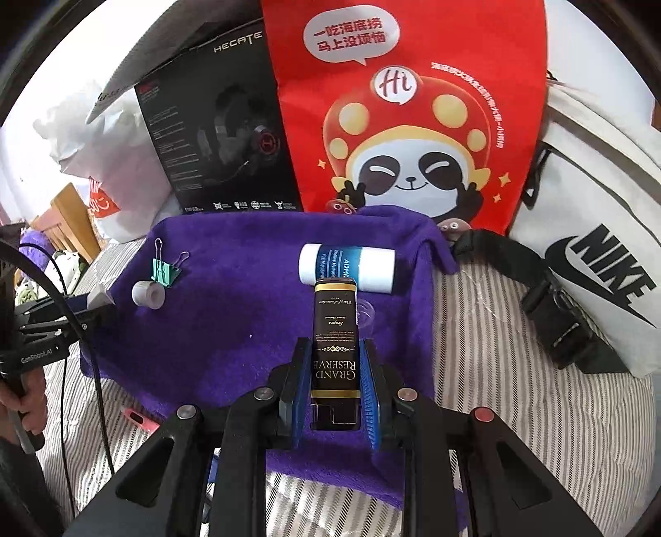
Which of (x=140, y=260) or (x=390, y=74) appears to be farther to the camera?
(x=140, y=260)

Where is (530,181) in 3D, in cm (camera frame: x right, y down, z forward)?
(18.1, -9.2, 17.1)

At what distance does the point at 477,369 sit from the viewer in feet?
0.531

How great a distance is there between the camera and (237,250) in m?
0.263

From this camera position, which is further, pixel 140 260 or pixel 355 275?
pixel 140 260

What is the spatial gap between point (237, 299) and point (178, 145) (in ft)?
0.718

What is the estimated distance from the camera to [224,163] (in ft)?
0.846

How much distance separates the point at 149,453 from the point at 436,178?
0.822 ft

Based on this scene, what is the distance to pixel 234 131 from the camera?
22.3 cm

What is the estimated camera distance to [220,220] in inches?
10.30

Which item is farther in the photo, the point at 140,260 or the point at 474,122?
the point at 140,260

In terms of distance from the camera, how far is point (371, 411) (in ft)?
0.246

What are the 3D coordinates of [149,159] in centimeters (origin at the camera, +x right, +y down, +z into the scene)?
(-26.6, -17.4, 25.9)

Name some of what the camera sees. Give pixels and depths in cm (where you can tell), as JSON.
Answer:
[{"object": "black box", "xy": [335, 343], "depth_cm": 11.7}, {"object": "white Nike bag", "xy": [599, 256]}, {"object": "red panda bag", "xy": [413, 124], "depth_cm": 16.9}]

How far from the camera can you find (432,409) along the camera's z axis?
0.221 feet

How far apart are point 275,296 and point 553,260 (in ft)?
0.869

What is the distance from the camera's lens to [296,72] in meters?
0.156

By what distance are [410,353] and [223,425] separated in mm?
122
